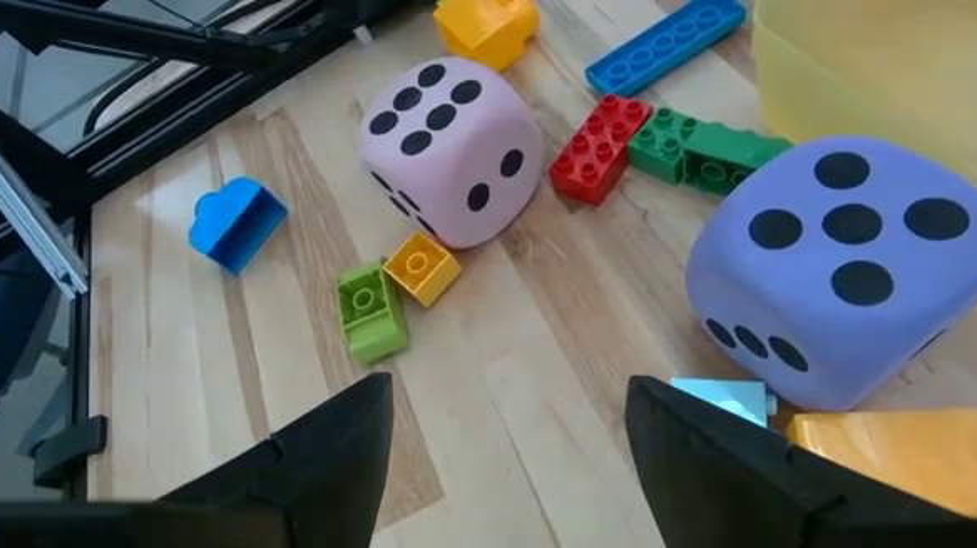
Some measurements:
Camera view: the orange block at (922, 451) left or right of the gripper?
From what I can see, right.
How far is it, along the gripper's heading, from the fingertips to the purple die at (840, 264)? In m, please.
About 0.080 m, forward only.
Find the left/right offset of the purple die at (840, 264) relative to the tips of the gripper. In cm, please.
That's 11.7 cm to the right.
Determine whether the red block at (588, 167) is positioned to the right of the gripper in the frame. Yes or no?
Yes
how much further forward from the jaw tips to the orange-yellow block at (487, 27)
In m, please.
Roughly 0.327 m ahead of the tips.
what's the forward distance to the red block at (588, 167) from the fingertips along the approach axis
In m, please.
Looks like 0.223 m.
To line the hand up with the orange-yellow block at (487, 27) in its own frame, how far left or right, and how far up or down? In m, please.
Go 0.006 m to the right and 0.104 m up.
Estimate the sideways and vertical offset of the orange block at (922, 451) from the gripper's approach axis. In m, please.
To line the gripper up with the orange block at (922, 451) in its own frame, it should move 0.152 m to the right and 0.060 m down.
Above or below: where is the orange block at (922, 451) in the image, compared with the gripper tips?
The orange block at (922, 451) appears below the gripper tips in the image.
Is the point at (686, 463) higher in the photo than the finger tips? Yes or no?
No.
